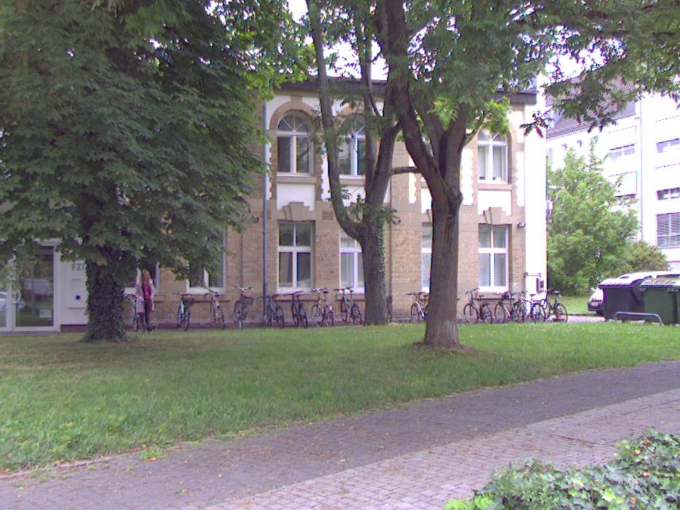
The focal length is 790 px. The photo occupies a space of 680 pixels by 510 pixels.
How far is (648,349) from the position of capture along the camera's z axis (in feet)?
45.0

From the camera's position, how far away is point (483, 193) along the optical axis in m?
27.4

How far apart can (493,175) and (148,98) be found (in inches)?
683

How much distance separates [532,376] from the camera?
10494 millimetres

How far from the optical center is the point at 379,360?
11.6m

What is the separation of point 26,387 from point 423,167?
249 inches

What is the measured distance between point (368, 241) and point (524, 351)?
6711 mm

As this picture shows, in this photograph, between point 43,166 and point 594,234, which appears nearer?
point 43,166

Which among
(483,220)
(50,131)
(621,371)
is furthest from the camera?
(483,220)

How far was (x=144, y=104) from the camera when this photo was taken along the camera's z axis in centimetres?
1212

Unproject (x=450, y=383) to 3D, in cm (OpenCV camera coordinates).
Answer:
(132, 150, 963)

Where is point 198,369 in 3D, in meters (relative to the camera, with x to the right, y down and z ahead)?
(-1.96, 1.53, 10.75)

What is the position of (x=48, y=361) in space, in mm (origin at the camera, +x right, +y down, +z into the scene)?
(-4693, 1657, 12380)

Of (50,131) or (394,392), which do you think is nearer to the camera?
(394,392)

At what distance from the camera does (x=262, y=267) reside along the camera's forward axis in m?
24.7

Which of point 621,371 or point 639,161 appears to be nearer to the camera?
point 621,371

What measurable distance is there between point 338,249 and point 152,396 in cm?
1745

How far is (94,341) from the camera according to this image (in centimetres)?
1591

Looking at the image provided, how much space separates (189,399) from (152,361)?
13.7 feet

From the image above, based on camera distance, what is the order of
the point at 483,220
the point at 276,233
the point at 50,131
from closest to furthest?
the point at 50,131
the point at 276,233
the point at 483,220

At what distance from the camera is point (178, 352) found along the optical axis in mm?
13149

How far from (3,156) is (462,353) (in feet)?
23.2

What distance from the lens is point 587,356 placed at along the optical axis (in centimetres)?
1206
